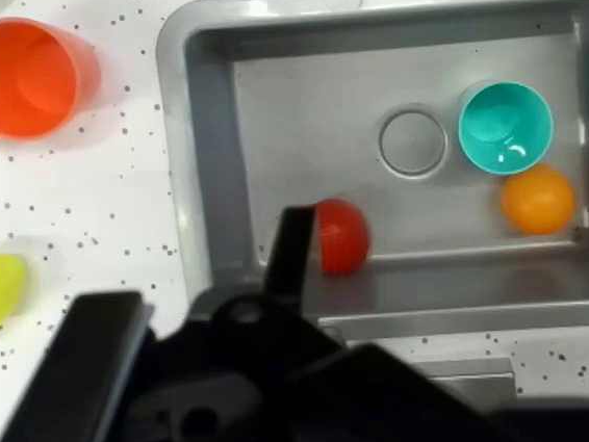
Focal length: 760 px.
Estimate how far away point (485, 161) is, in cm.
39.2
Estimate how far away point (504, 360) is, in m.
0.397
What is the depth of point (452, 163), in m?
0.456
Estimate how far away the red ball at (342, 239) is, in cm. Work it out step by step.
Actual size ≈ 4.4 cm
Edge pixels: (339, 200), (346, 275)
Size in the image = sqrt((346 - 339)^2 + (275 - 200)^2) = 75 px
Depth = focal length * actual size / size in the image = 760 * 4.4 / 75 = 44.6 cm
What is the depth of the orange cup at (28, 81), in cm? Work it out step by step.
Actual size ≈ 5.8 cm
Edge pixels: (25, 18), (31, 140)
Size in the image = sqrt((31 - 25)^2 + (140 - 18)^2) = 122 px
Depth = focal length * actual size / size in the image = 760 * 5.8 / 122 = 36.1 cm
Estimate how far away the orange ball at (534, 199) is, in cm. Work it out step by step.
Actual size ≈ 4.1 cm
Edge pixels: (501, 199), (575, 199)
Size in the image = 575 - 501 = 74 px
Depth = focal length * actual size / size in the image = 760 * 4.1 / 74 = 42.1 cm
